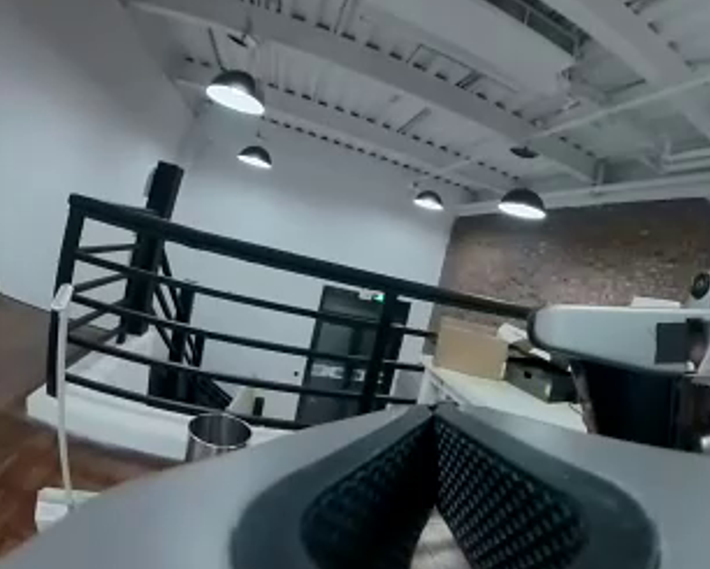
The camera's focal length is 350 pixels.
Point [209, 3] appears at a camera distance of 2.6 m.
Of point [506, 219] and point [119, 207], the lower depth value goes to point [119, 207].
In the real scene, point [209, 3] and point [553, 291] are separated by 5.3 m, point to point.
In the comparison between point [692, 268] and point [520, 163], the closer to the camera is point [692, 268].
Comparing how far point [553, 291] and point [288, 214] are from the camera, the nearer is point [553, 291].
